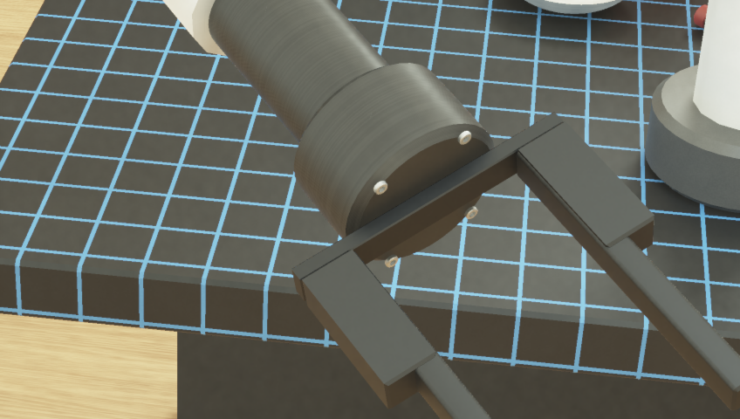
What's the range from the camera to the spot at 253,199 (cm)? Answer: 91.3 centimetres or so.
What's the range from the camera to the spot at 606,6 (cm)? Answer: 107.3 centimetres or so.
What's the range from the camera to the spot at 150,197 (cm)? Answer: 91.0 centimetres or so.
